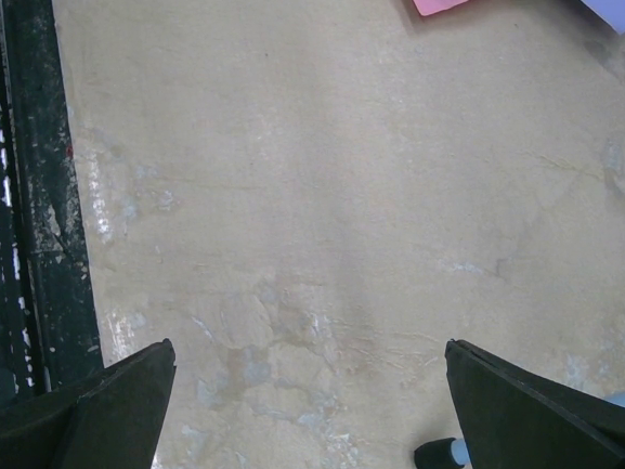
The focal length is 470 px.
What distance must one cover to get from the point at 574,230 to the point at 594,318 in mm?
60

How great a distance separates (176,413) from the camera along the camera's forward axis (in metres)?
0.280

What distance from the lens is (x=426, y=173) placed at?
313 millimetres

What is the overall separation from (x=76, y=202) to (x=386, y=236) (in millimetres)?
201

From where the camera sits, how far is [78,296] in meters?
0.291

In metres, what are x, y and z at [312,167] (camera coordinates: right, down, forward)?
(0.000, -0.044, 0.309)

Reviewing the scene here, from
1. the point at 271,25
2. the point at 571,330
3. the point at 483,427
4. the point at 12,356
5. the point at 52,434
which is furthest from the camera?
the point at 271,25

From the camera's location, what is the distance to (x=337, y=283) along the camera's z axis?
0.298 metres

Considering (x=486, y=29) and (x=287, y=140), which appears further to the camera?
(x=486, y=29)

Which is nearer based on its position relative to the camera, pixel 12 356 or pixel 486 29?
pixel 12 356

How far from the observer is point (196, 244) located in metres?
0.296

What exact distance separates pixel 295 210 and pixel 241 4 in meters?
0.149

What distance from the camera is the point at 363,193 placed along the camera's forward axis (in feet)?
1.011

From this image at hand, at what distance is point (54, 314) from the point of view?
0.943ft

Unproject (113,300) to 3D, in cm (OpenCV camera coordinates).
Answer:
(-12.2, 4.0, 28.7)

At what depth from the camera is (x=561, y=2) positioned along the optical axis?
0.341 meters

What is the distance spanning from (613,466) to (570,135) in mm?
311

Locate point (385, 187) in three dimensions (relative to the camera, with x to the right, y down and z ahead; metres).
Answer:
(0.048, -0.031, 0.310)

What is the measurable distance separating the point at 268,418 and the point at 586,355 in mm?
208

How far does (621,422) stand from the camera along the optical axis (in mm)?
72

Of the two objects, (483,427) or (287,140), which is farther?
(287,140)

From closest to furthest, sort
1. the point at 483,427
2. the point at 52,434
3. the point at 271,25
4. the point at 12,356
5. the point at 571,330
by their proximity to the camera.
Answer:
1. the point at 52,434
2. the point at 483,427
3. the point at 12,356
4. the point at 571,330
5. the point at 271,25

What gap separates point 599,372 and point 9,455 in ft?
1.088
